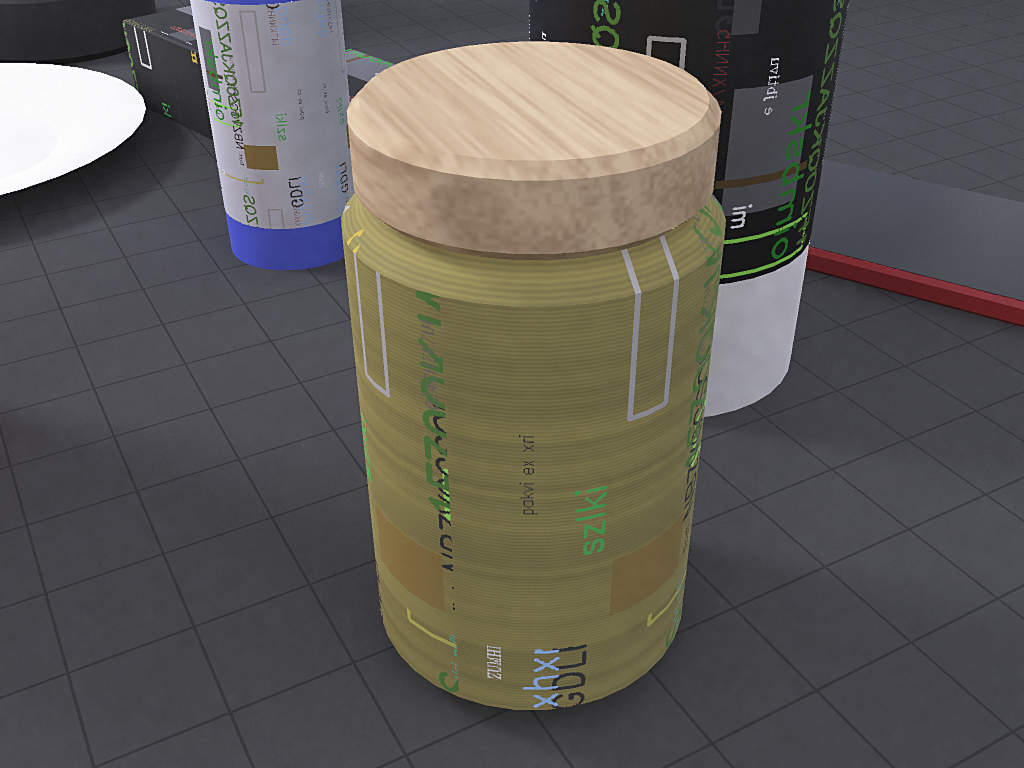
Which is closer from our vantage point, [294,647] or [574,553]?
[574,553]

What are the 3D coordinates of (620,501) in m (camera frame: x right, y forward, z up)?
(0.018, 0.178, -0.019)

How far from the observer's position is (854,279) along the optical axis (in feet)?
1.14

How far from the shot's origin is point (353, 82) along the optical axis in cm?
40.0

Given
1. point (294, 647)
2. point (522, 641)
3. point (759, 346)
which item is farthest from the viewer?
point (759, 346)

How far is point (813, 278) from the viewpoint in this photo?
352 mm

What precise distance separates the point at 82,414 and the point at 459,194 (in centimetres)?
18.2

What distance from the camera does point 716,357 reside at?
279 mm

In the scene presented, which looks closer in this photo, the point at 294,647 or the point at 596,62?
the point at 596,62

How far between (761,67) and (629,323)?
0.348ft

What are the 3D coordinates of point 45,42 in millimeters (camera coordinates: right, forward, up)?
(-227, 529, 166)

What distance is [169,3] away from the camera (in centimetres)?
63.3

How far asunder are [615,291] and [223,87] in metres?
0.21

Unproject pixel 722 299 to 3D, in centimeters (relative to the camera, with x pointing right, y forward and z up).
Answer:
(5.2, 26.9, 2.1)

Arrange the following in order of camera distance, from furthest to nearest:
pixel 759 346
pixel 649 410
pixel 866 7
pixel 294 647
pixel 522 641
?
pixel 866 7 > pixel 759 346 > pixel 294 647 > pixel 522 641 > pixel 649 410

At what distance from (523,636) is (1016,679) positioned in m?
0.10

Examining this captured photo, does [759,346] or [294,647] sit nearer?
[294,647]

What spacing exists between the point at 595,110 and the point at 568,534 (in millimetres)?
67

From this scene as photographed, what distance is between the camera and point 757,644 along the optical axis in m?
0.22

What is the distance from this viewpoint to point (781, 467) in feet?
0.89

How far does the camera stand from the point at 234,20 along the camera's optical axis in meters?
0.31

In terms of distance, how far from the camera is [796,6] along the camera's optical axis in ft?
0.77

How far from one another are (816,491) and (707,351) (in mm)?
98
